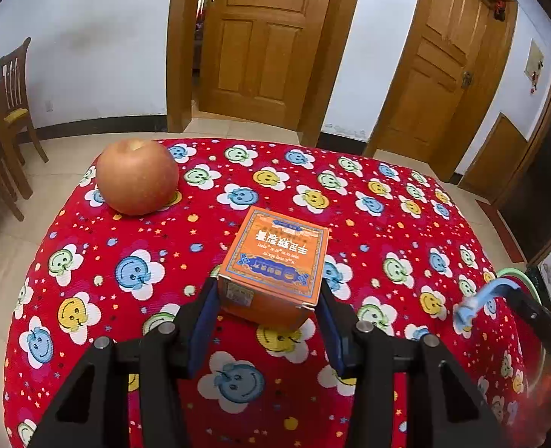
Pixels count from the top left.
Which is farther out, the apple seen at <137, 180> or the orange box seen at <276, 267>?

The apple.

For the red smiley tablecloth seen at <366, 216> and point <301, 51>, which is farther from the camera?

Point <301, 51>.

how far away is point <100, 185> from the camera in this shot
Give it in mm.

148 millimeters.

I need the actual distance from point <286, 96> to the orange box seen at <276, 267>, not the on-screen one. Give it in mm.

1565 millimeters.

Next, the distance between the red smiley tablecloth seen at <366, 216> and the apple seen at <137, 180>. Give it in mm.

216 millimeters.

